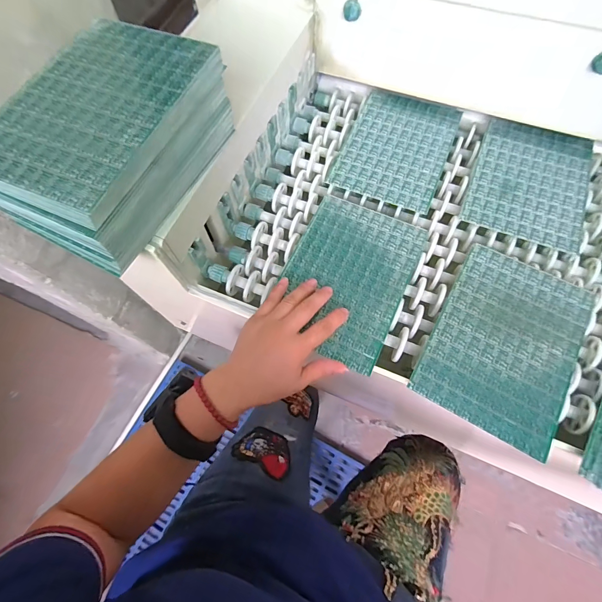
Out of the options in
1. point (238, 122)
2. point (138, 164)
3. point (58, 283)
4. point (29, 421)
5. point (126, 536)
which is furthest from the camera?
point (29, 421)

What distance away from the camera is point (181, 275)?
1.262ft

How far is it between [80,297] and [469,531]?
1.333 meters

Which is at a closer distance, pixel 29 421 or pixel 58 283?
pixel 58 283

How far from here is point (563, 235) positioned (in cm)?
42.7

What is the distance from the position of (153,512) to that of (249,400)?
0.154 m

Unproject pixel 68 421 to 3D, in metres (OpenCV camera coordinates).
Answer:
(-0.951, 0.488, 1.373)

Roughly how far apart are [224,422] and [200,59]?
1.109ft

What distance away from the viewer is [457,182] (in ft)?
1.611

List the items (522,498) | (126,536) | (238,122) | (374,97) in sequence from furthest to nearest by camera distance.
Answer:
1. (522,498)
2. (374,97)
3. (238,122)
4. (126,536)

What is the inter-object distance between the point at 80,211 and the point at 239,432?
0.496 m

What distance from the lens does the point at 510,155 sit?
480mm

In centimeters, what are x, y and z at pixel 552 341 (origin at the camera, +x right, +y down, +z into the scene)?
(26.9, 4.3, 37.6)

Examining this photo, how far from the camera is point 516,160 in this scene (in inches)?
18.75

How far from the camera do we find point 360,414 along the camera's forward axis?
1.233 meters

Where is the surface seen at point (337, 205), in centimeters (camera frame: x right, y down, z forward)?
(4.7, -12.7, 45.1)

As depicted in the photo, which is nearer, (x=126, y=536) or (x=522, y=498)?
(x=126, y=536)

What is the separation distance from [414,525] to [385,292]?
376 mm

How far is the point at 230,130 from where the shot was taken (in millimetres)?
372

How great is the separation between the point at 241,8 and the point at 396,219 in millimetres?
380

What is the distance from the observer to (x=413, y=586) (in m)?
0.451

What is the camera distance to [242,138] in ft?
1.317

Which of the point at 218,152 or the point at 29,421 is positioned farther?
the point at 29,421
